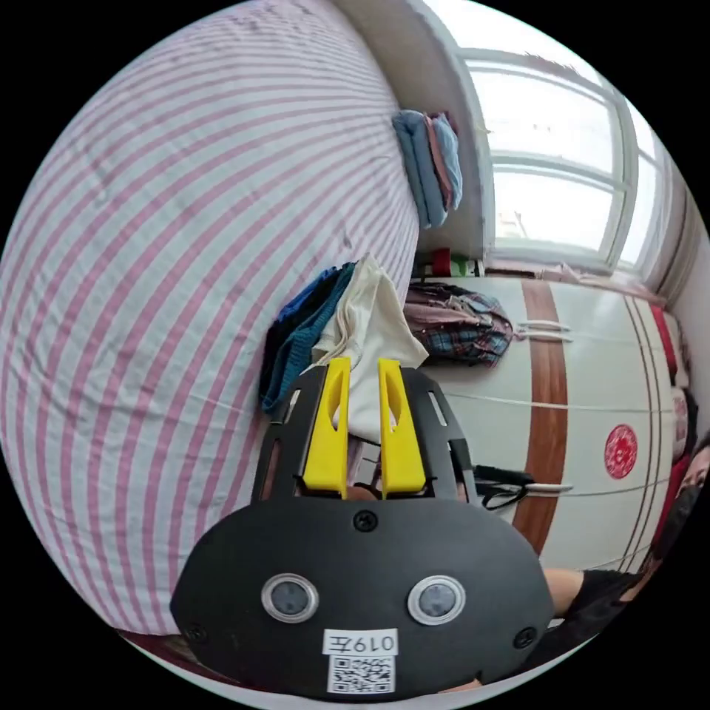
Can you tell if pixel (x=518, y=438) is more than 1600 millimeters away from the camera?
No.

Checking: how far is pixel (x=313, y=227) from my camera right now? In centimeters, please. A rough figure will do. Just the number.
26

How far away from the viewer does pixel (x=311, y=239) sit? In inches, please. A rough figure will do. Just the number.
10

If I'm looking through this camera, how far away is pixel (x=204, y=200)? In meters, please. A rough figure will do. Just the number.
0.13

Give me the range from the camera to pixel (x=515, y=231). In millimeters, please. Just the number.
1159

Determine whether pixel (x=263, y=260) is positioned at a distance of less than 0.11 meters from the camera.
No.

